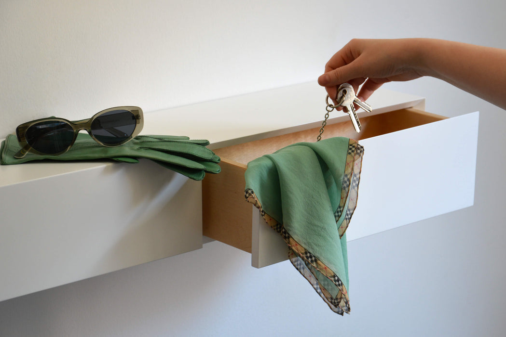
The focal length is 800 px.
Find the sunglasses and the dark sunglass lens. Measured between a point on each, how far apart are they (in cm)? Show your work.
Sunglasses: pixel (68, 131), depth ~ 82.9 cm
Dark sunglass lens: pixel (50, 136), depth ~ 82.4 cm
Difference in the image plane ~ 1.8 cm
Depth difference = 82.9 - 82.4 = 0.5 cm
Total distance = sqrt(difference in the image plane**2 + depth difference**2) = sqrt(1.8**2 + 0.5**2) = 1.9 cm
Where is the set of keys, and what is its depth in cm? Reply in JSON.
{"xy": [348, 105], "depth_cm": 93.6}
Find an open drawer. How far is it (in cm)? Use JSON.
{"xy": [386, 187], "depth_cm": 93.5}
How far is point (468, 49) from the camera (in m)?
0.882
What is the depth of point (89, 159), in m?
0.831
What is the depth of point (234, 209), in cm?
86.7
